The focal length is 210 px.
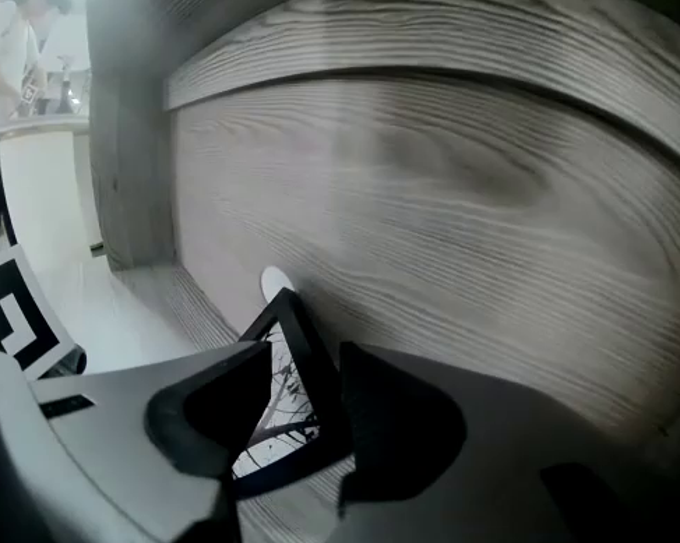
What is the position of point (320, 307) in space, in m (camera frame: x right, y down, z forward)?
(-0.014, 0.027, 0.158)

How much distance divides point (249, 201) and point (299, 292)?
0.09 metres

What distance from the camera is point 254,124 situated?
0.439 feet

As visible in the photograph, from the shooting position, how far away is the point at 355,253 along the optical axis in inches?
4.98

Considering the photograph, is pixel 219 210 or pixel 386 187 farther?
pixel 219 210

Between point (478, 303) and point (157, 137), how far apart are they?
17.88 inches

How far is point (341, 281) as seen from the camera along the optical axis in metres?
0.14

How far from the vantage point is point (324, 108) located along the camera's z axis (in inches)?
4.02

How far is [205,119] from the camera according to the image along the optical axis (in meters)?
0.17

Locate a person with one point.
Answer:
[6,48]

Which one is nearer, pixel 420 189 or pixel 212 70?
pixel 420 189

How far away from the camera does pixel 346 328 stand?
14.9 centimetres

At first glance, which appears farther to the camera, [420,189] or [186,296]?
[186,296]

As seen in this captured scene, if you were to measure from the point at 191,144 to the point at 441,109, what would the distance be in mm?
283

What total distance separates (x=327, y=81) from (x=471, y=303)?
5.67 inches

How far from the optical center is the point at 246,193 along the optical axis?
0.544 ft

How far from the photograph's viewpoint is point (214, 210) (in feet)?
0.68

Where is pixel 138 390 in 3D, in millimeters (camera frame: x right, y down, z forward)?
(-54, 36, 41)
